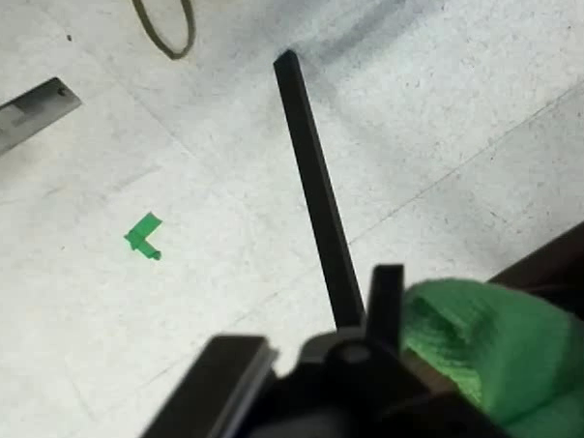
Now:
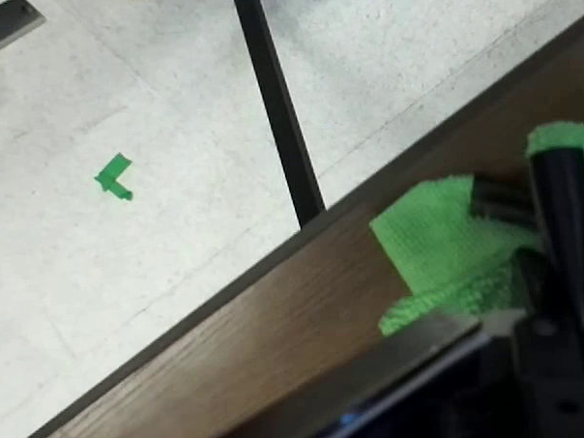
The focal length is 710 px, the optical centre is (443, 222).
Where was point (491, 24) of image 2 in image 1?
[533, 95]
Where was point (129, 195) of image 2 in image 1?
[157, 255]
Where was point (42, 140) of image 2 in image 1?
[74, 197]
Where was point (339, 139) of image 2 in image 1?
[373, 206]
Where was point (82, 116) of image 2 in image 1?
[116, 175]
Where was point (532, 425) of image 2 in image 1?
on the gripper
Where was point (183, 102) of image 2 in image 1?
[217, 164]
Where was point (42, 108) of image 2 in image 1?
[76, 166]
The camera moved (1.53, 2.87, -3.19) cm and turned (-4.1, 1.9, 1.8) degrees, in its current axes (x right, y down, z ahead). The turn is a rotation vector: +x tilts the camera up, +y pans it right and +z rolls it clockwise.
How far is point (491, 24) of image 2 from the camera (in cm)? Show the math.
In image 1: (533, 95)
Lens distortion: small
Corrected for the turn = (533, 95) rotated by (4.1, -1.9, -1.8) degrees = (506, 40)
Disparity in y = 40 - 24 = 16 px
Pixels from centre = 40 - 222 = -182 px
Depth = (focal length * move down - pixels from centre * move ahead) / disparity = (710 * 2.87 - (-182) * (-3.19)) / 16 = (2037.7 - 580.58) / 16 = 1457.12 / 16 = 91.1 cm
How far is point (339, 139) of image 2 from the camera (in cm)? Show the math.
In image 1: (373, 206)
Lens distortion: small
Corrected for the turn = (373, 206) rotated by (4.1, -1.9, -1.8) degrees = (348, 157)
Disparity in y = 157 - 139 = 18 px
Pixels from centre = 157 - 222 = -65 px
Depth = (focal length * move down - pixels from centre * move ahead) / disparity = (710 * 2.87 - (-65) * (-3.19)) / 18 = (2037.7 - 207.35) / 18 = 1830.35 / 18 = 101.7 cm
